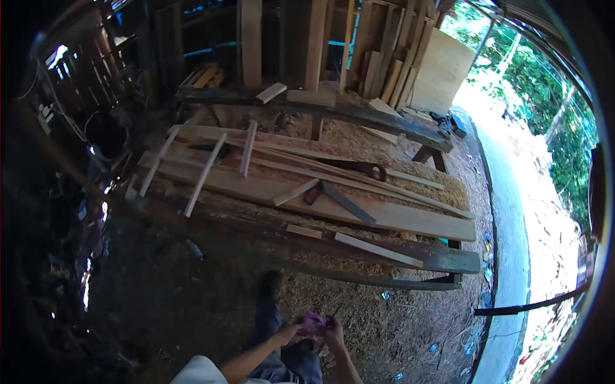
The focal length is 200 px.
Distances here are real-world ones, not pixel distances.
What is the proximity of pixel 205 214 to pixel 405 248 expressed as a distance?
0.930m

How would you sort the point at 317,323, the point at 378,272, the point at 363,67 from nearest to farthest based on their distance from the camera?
the point at 317,323
the point at 378,272
the point at 363,67

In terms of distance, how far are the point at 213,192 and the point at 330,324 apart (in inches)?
29.54

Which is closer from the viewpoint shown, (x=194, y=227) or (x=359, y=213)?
(x=359, y=213)

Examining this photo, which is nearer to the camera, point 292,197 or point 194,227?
point 292,197

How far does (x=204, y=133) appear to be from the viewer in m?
1.000

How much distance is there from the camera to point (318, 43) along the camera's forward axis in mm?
1495

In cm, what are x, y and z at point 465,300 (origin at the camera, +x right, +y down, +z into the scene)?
(136.9, 90.6, 103.6)

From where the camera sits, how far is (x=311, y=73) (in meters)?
1.730

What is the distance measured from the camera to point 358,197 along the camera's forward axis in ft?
2.863

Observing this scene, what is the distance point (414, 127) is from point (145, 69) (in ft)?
11.752

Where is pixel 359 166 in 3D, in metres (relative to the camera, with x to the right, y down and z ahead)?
(0.276, -0.128, 0.940)

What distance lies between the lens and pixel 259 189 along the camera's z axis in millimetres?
868

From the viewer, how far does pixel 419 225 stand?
81.6 cm

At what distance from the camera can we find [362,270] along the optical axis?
121.4 cm

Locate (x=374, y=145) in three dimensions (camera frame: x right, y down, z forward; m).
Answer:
(0.717, -0.472, 1.846)

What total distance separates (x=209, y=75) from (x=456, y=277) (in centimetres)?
283.8

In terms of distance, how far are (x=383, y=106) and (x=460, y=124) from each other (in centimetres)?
148.8

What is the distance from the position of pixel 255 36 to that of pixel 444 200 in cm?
210.7

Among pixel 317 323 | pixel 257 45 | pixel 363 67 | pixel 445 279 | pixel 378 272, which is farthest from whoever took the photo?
pixel 363 67

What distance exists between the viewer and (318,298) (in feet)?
3.876

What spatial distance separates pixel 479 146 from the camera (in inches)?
83.65
